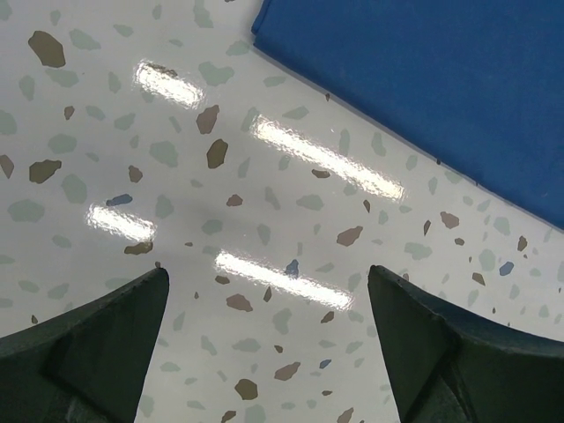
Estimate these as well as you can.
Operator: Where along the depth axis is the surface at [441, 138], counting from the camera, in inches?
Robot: 10.3 inches.
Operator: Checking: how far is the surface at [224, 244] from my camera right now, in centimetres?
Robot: 24.3 centimetres.
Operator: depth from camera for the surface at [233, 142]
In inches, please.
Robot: 9.1 inches.
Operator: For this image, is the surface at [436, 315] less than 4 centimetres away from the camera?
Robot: No.
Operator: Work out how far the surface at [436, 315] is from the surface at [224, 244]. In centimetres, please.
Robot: 17.5 centimetres.
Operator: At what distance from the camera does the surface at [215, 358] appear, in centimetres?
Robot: 25.7 centimetres.
